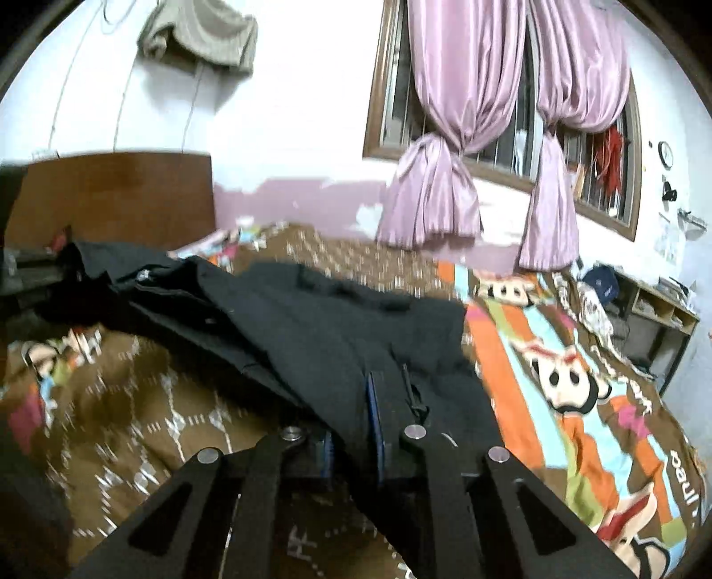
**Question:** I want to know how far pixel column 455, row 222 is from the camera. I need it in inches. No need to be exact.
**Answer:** 46

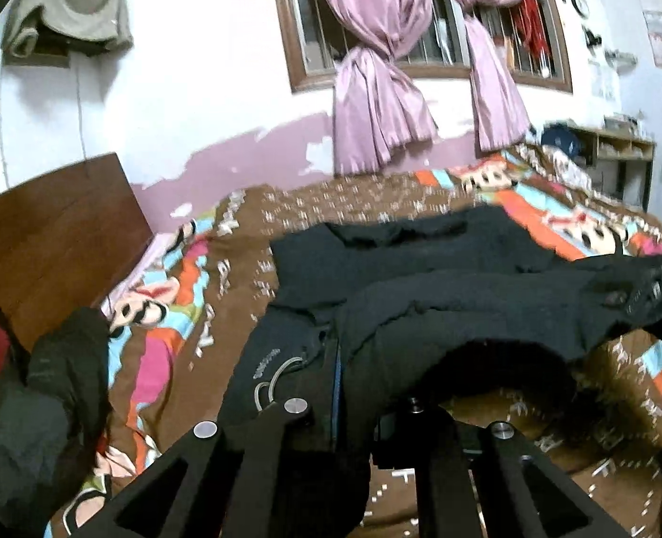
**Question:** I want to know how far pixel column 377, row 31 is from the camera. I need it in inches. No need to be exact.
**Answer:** 38

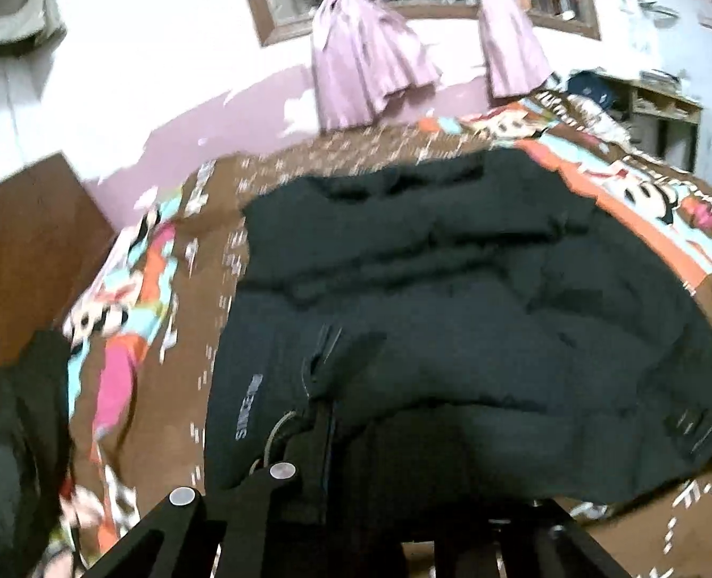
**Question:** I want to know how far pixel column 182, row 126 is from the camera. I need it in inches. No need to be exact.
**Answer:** 39

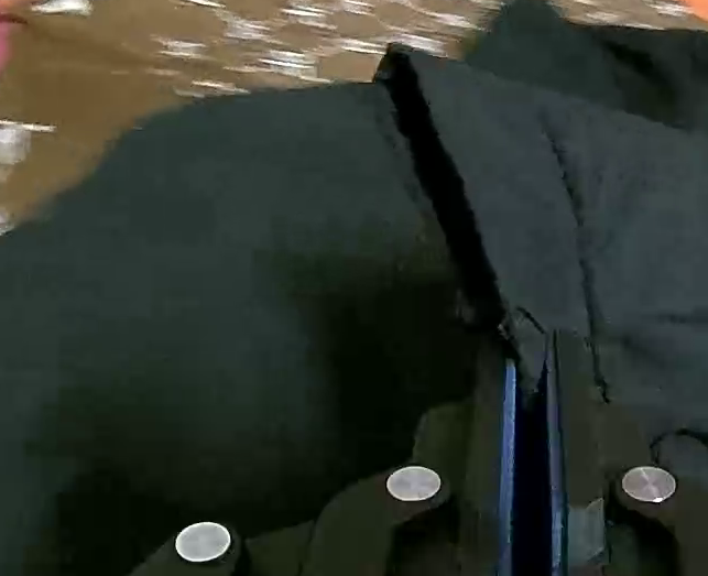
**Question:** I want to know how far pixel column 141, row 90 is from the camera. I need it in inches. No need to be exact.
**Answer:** 17

